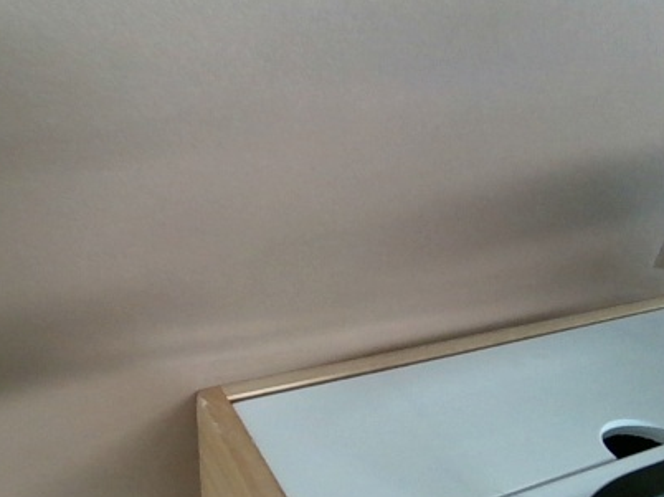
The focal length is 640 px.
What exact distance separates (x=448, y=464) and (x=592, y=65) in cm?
22.1

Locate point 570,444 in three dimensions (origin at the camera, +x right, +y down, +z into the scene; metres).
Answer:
(0.103, 0.086, 0.279)

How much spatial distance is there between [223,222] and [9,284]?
0.300 ft

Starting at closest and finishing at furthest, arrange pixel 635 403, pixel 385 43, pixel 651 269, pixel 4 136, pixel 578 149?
pixel 4 136 < pixel 385 43 < pixel 635 403 < pixel 578 149 < pixel 651 269

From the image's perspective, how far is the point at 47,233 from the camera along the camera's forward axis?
0.246 meters

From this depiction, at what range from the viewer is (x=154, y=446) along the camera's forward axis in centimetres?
29.9

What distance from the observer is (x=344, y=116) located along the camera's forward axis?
29.0cm

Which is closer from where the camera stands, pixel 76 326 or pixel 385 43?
pixel 76 326

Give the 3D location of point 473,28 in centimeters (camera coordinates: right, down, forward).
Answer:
(6.5, -10.1, 30.6)

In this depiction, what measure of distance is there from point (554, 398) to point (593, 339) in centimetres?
7.7

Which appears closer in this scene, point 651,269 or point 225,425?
point 225,425

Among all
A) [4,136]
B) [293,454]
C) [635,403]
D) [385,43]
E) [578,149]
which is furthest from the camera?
[578,149]

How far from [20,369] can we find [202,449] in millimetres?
95

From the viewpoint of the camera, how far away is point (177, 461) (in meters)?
0.308

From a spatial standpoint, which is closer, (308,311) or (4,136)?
(4,136)

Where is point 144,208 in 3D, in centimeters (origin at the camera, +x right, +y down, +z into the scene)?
(-7.8, -1.6, 26.1)

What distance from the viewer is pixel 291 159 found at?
0.285m

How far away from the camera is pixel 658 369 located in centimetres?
34.6

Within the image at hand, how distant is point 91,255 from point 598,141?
27.7 cm

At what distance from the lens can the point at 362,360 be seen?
0.336 m

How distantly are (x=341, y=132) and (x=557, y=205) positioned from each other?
5.80 inches

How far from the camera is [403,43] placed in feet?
0.958

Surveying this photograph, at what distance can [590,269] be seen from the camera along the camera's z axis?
15.76 inches
